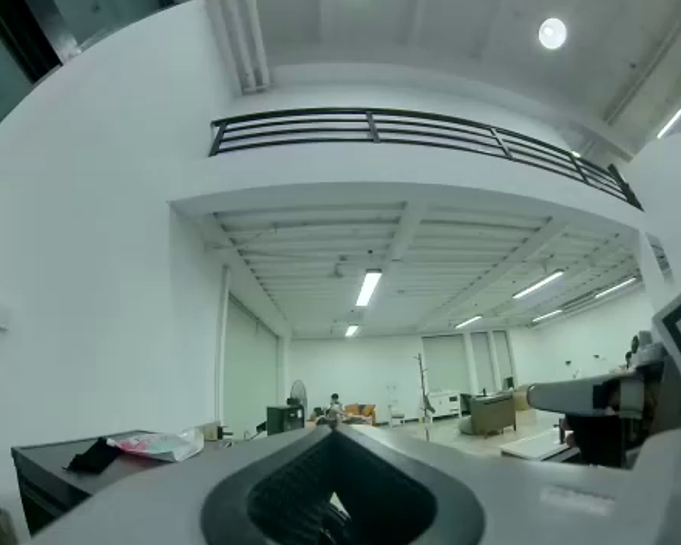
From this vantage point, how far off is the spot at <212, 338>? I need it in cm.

Roughly 204.7cm from the viewpoint.

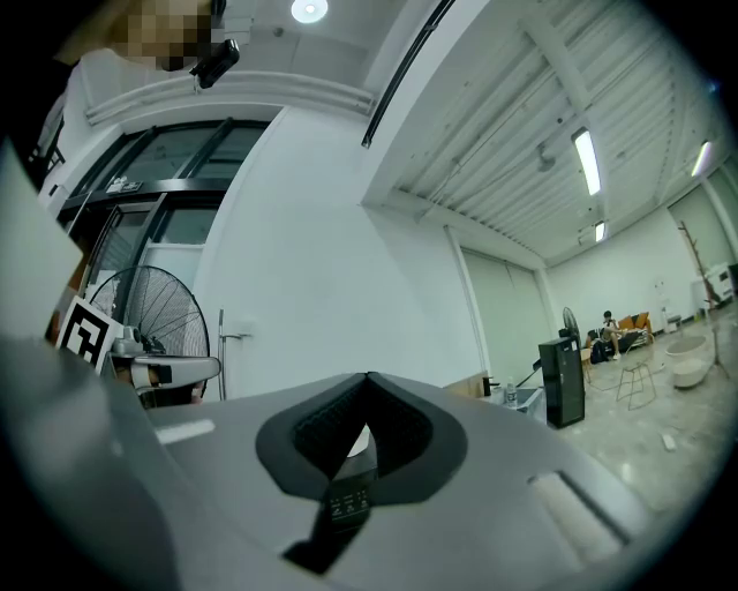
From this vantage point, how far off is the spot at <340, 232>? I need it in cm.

Roughly 134.4cm from the viewpoint.

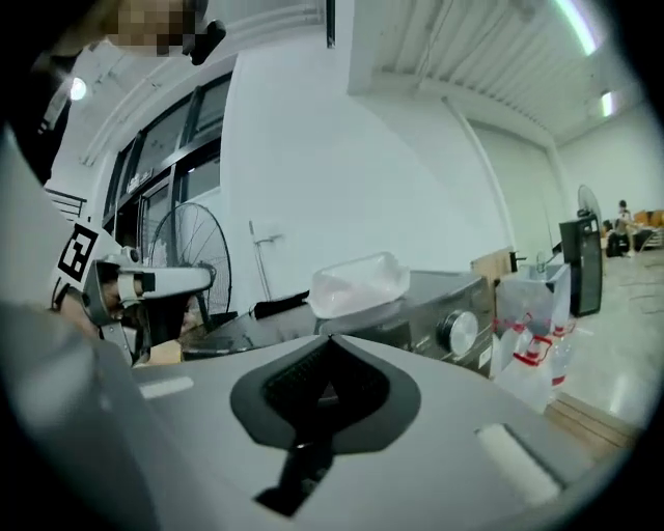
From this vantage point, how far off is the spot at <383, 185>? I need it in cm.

Roughly 97.8cm from the viewpoint.

